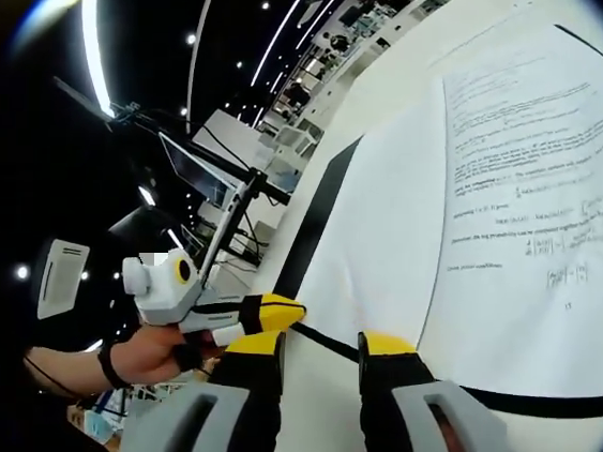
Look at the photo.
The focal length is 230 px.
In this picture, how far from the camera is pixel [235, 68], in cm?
About 384.9 cm.
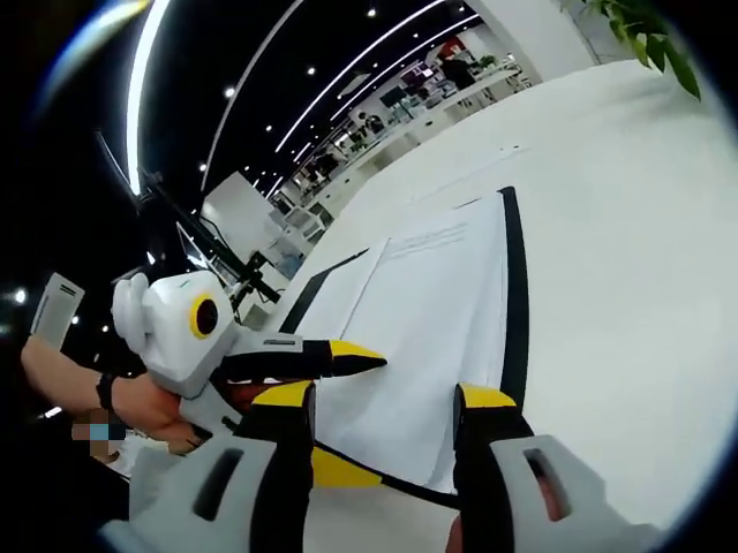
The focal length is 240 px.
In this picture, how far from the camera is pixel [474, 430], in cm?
About 6.7 cm.
